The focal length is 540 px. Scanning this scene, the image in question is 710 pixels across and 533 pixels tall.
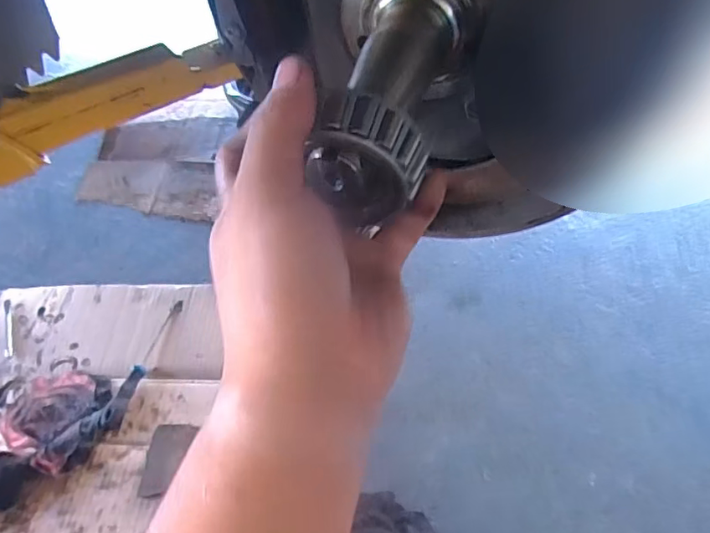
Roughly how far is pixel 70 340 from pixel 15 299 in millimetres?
150

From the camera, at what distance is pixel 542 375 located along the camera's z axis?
2.511 ft

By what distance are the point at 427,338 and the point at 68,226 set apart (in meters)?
0.77

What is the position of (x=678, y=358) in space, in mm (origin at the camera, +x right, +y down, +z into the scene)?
(463, 132, 764)

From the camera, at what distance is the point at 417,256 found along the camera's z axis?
0.95 metres

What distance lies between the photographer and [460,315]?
84.8 centimetres

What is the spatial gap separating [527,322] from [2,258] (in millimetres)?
981

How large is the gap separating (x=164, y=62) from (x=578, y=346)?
693 mm

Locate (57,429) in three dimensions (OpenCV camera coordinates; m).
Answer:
(-0.422, 0.232, 0.769)

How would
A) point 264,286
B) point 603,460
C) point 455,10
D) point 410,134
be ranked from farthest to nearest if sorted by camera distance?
point 603,460, point 455,10, point 410,134, point 264,286

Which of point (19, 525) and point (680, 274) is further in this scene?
point (680, 274)

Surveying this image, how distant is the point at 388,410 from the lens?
764 millimetres

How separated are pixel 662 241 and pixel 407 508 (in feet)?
2.00

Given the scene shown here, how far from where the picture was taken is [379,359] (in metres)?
0.20

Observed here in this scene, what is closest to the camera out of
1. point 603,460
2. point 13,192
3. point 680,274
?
point 603,460

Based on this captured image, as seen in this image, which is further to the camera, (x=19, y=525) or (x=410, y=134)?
(x=19, y=525)

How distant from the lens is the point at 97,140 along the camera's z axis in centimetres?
120.6

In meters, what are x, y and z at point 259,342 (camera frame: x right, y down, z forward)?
(-0.032, 0.026, 0.181)

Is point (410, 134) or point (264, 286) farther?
point (410, 134)

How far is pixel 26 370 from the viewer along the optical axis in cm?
85.9

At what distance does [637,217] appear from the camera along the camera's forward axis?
3.129ft

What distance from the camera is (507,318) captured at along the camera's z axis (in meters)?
0.83

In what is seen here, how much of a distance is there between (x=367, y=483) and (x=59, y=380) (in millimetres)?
500
